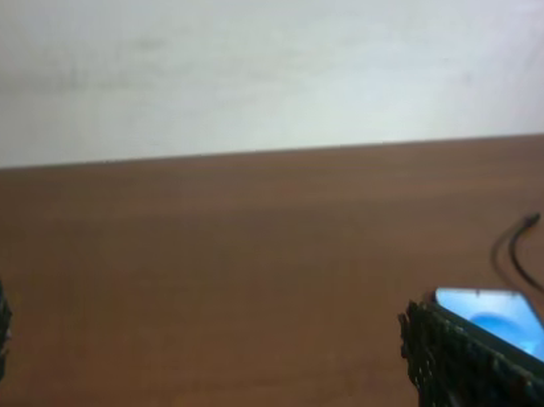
Q: what depth is the phone at
A: 0.358 m
Q: My fingers vs the phone: how far apart, left to right?
A: 0.241 m to the right
